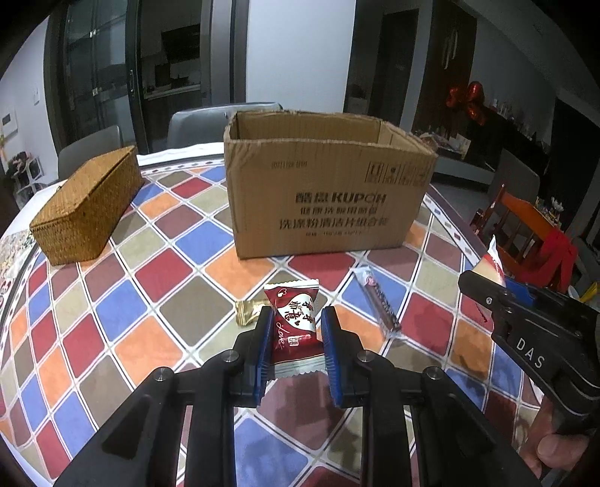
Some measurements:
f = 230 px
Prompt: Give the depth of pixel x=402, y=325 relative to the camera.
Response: about 231 mm

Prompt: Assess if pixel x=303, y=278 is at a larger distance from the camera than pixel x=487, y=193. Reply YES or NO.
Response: NO

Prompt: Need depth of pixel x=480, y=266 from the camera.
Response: about 136 mm

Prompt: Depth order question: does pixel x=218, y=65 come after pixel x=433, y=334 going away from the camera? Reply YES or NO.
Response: YES

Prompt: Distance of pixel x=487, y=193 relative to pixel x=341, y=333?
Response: about 3559 mm

